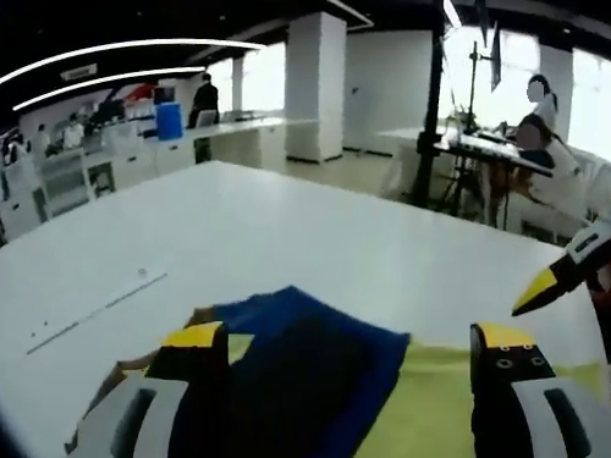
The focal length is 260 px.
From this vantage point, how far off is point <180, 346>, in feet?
0.3 feet
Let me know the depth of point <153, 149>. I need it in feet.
6.1 feet
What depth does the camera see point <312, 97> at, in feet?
12.9 feet
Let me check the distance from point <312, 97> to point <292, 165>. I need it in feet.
4.0 feet
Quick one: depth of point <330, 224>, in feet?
1.5 feet
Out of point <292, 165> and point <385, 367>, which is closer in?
point <385, 367>
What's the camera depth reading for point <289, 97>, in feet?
13.8 feet
